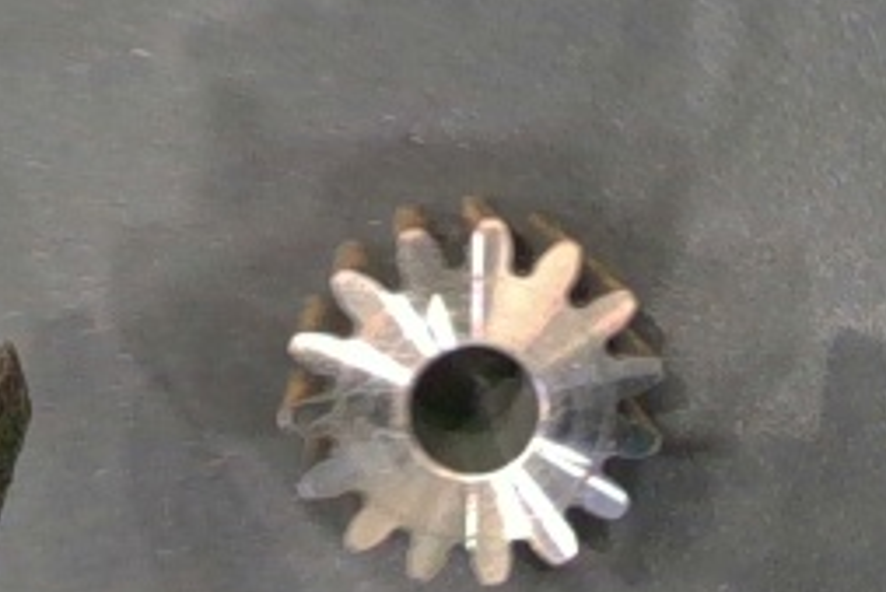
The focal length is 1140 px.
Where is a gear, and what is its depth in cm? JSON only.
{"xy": [464, 411], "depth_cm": 13.5}
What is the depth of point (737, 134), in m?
0.14
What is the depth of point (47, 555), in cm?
15.6
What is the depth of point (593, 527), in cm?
15.5
